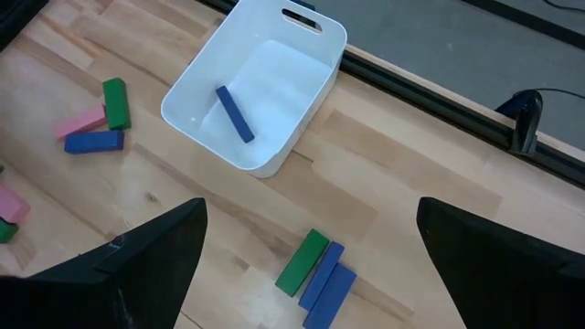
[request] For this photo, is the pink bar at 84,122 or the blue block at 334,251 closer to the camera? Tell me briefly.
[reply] The closer one is the blue block.
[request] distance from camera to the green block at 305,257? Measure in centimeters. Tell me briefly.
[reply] The green block at 305,257 sits about 33 cm away.
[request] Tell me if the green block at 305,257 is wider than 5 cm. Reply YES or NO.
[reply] NO
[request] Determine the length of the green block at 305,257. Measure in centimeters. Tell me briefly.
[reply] I'd say 7 cm.
